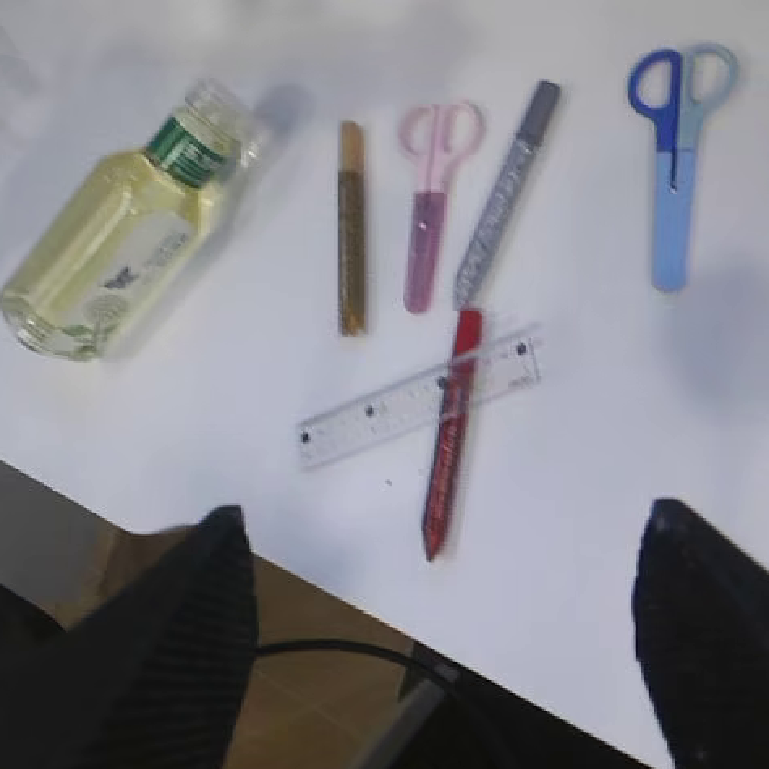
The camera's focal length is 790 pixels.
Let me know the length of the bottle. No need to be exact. 207 millimeters
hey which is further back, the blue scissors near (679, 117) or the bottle the bottle
